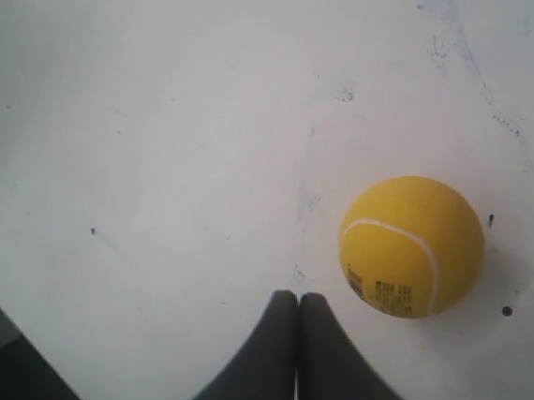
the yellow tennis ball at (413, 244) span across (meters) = 0.056
